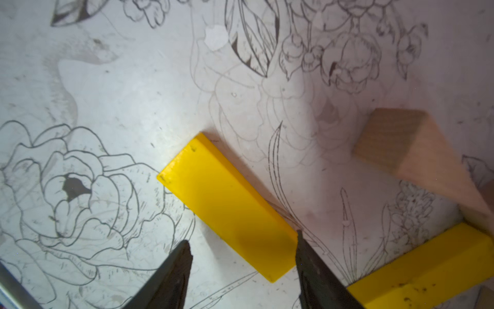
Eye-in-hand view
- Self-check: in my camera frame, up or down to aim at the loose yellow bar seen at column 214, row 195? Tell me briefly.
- Up, in the camera frame.
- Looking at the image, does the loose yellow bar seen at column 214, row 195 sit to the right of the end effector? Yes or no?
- no
